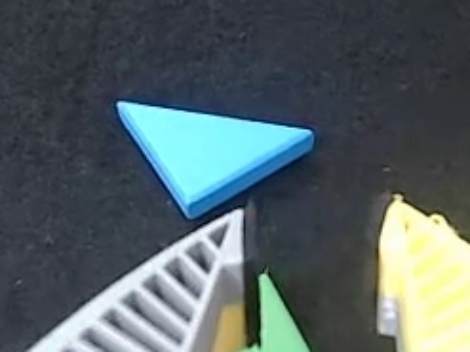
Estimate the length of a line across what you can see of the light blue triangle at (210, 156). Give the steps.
Physical size ≈ 2.1 cm
Opposite edges: (202, 215), (217, 114)
Size in pixels = √((217 − 202)² + (215 − 114)²) = 102 px
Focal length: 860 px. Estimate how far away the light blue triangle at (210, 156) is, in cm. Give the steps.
Distance = focal length × physical size / size in pixels = 860 × 2.1 / 102 = 17.7 cm
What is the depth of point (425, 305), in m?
0.114
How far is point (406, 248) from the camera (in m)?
0.129
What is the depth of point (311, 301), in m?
0.161
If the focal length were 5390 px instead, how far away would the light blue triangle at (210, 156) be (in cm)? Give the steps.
Distance = focal length × physical size / size in pixels = 5390 × 2.1 / 102 = 111.0 cm
